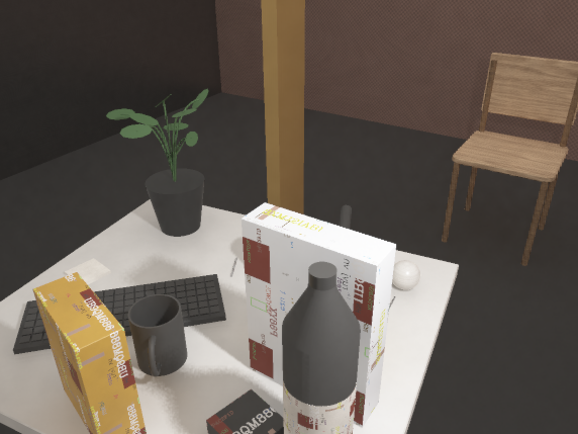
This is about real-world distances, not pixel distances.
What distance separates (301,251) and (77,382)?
33.6cm

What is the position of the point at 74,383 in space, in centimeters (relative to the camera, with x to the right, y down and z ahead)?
(-28.7, 22.3, 69.9)

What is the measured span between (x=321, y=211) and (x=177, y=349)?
2150mm

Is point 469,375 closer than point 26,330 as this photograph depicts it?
No

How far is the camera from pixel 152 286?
1.009 metres

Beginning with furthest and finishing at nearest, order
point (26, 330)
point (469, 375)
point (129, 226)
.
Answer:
point (469, 375)
point (129, 226)
point (26, 330)

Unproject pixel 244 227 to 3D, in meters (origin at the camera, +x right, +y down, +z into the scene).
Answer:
(-0.061, 0.014, 0.710)

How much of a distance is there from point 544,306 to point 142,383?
1916mm

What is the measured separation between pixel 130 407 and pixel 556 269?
2.268m

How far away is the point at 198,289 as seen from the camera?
1.000 meters

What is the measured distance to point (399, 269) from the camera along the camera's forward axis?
99.7 cm

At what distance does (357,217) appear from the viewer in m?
2.884

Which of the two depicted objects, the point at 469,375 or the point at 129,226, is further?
the point at 469,375

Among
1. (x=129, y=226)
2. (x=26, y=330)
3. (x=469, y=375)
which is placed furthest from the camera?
(x=469, y=375)

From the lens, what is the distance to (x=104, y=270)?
1072mm

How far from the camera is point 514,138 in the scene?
2629 millimetres

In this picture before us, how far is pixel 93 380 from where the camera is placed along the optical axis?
64.3 centimetres

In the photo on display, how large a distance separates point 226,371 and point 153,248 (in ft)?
1.354

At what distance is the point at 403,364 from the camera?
0.855m

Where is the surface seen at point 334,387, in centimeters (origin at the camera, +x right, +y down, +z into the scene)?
(5.1, 18.8, 58.1)

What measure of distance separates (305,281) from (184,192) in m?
0.523

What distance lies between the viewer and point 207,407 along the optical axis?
30.81 inches

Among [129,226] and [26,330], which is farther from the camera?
[129,226]
